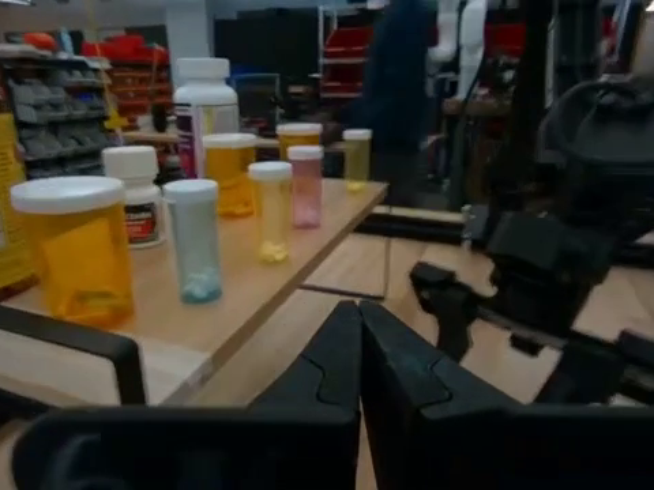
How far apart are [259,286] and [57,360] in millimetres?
106

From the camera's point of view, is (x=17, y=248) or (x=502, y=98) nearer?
(x=17, y=248)

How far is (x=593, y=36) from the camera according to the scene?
38.7 cm

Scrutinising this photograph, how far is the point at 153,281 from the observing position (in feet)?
0.849

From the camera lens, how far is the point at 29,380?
0.557 ft

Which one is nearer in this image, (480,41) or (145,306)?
(145,306)

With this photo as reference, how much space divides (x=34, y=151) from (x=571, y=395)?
4.033 m

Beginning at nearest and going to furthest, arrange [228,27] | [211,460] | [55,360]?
[211,460] → [55,360] → [228,27]

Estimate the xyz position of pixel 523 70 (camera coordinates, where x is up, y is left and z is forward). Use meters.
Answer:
(0.221, -0.249, 0.560)

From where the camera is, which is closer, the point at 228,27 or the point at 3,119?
the point at 3,119

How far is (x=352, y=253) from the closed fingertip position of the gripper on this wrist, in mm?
596

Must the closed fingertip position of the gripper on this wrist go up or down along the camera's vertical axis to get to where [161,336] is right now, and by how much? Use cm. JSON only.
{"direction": "down", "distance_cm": 2.3}

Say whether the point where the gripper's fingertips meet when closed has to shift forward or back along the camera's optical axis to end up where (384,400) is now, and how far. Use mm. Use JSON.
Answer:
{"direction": "back", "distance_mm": 32}

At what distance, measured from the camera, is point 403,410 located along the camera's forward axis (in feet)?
0.218

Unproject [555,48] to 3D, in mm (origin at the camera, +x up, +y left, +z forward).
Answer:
(178, -207, 400)

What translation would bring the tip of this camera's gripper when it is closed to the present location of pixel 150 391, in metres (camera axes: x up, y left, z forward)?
(-0.036, 0.076, 0.057)

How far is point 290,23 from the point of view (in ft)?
15.732

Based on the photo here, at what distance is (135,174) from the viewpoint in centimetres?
29.1

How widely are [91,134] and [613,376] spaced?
420.5 centimetres

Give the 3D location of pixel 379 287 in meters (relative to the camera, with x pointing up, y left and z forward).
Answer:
(-0.057, -0.069, 0.587)

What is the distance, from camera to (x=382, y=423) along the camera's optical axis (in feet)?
0.262

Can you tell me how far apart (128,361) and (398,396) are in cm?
10.2

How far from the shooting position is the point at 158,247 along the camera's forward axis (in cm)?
31.2

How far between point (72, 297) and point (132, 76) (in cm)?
436.0

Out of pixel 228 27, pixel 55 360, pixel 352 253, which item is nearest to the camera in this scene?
pixel 55 360

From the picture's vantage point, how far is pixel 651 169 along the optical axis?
0.265m

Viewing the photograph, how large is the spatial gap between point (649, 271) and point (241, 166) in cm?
61.9
